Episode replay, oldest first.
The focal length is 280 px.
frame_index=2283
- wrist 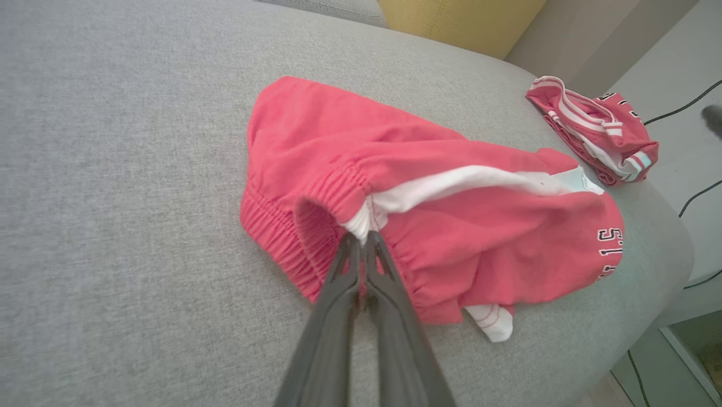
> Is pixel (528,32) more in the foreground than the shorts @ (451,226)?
no
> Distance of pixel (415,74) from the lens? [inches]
11.7 inches
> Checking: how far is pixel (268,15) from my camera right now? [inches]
11.1 inches
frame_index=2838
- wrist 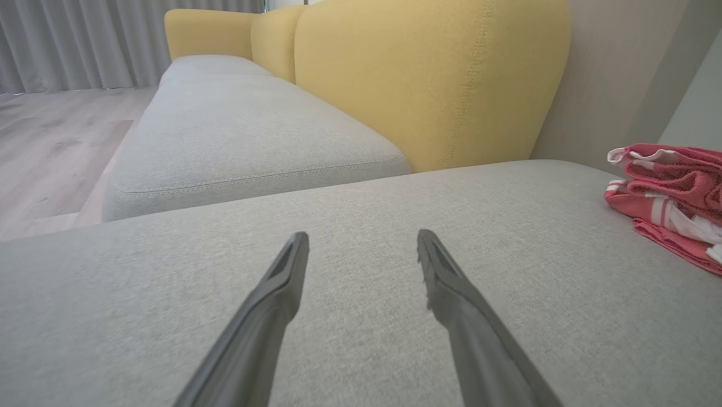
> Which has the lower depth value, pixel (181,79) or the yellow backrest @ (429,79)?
the yellow backrest @ (429,79)
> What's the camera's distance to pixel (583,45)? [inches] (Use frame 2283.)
23.1 inches
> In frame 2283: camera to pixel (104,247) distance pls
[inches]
4.5 inches
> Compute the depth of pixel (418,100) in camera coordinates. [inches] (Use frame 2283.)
10.3 inches
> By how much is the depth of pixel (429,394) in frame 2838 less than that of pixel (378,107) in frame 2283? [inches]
1.5 inches
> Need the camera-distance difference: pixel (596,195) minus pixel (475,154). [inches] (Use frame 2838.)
-8.4 inches
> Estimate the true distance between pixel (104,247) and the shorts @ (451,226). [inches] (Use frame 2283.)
6.0 inches
